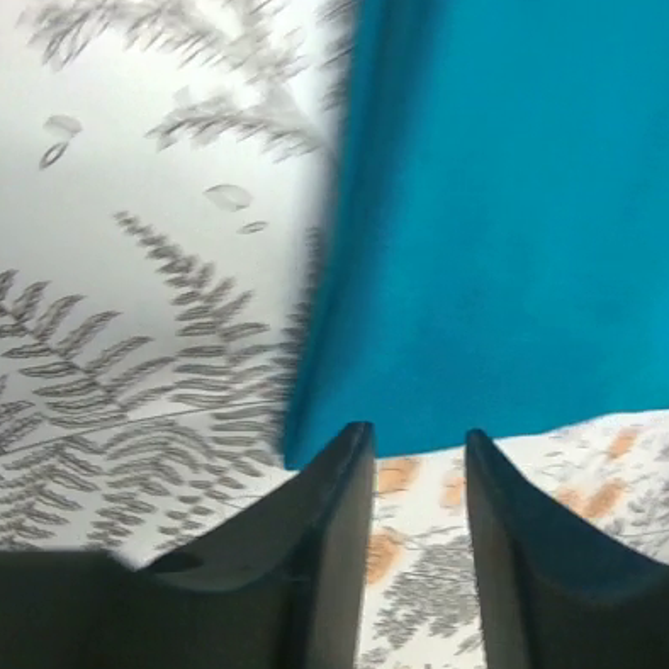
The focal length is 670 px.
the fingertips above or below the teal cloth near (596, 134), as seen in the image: below
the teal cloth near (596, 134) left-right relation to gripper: right
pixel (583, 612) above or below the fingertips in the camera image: below
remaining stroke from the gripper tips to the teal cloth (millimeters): 71
